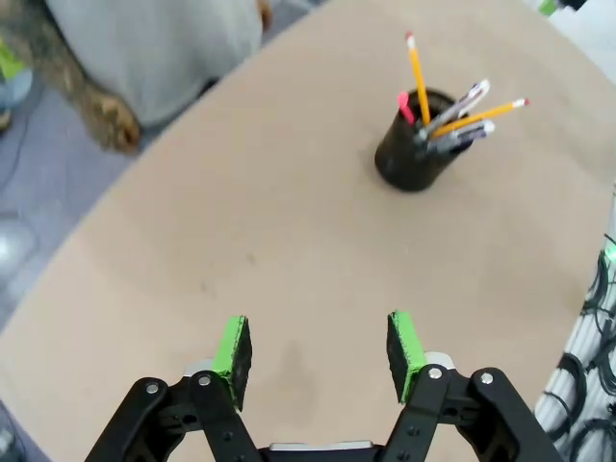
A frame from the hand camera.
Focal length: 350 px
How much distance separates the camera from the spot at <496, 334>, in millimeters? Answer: 361 millimetres
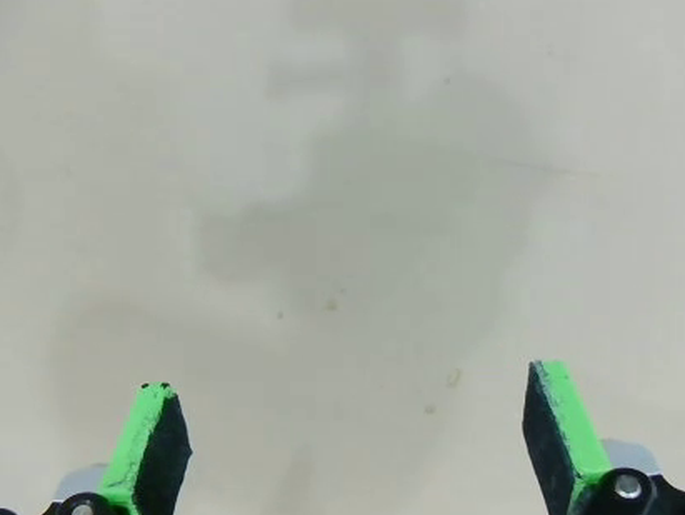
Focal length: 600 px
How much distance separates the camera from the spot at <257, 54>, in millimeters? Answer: 263 millimetres
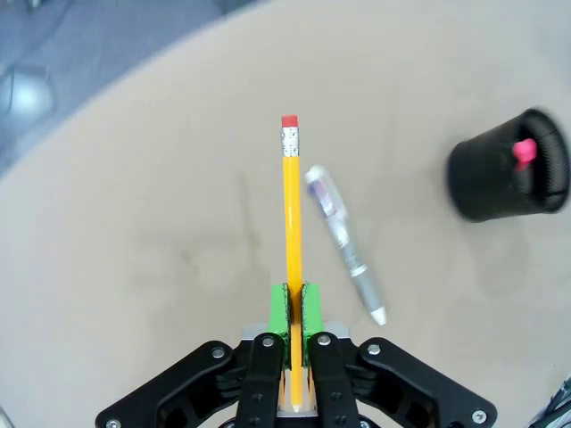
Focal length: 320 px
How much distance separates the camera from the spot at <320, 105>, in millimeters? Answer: 267 millimetres
